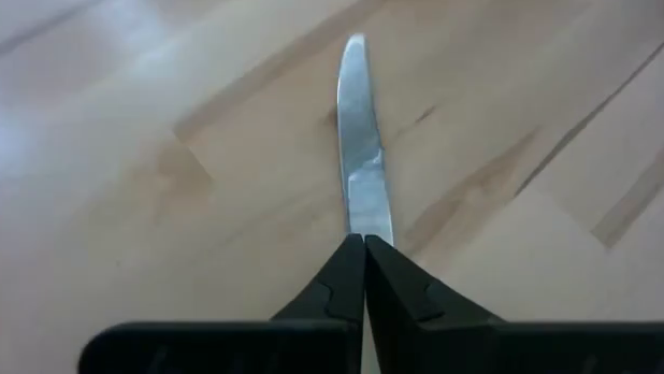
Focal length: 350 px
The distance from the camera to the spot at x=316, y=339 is 1.4 inches.
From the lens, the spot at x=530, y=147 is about 6.6 inches away.
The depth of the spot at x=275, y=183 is 6.2 inches.
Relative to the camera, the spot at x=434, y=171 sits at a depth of 6.4 inches.
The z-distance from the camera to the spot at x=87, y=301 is 5.5 inches.
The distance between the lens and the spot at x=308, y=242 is 5.9 inches.
